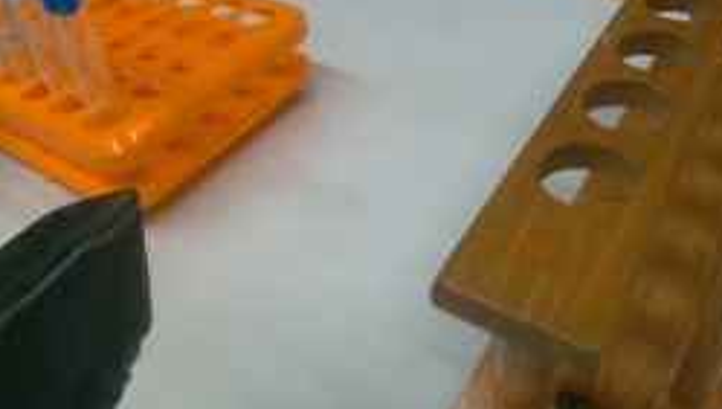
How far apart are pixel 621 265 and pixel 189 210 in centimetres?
20.0

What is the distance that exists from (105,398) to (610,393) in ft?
0.486

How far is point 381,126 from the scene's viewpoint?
306mm

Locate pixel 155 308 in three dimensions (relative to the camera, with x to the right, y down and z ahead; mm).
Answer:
(-77, 39, 242)

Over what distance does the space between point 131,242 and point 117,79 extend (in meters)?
0.223

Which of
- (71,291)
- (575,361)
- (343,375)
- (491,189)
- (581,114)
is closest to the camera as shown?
(71,291)

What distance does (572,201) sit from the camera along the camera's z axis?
25.7 cm

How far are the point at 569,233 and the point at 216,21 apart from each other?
0.726 ft

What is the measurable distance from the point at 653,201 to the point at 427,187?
5.50 inches

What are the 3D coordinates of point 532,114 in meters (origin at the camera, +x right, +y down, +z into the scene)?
(0.082, -0.043, 0.299)

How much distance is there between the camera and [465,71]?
0.332 m

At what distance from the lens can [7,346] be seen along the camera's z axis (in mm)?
60

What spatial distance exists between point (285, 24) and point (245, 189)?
0.259 ft

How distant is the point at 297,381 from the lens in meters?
0.212

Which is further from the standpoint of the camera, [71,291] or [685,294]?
[685,294]

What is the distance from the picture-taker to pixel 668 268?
0.208 meters

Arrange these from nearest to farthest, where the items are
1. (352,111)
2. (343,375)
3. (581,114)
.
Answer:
1. (581,114)
2. (343,375)
3. (352,111)

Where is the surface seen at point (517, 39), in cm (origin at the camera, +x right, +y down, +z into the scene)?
(8.8, -9.3, 34.8)

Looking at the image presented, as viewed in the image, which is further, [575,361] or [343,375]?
[343,375]

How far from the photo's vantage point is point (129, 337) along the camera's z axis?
0.081 m

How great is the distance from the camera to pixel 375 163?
287mm

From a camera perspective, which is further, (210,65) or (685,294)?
(210,65)

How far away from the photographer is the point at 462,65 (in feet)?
1.100
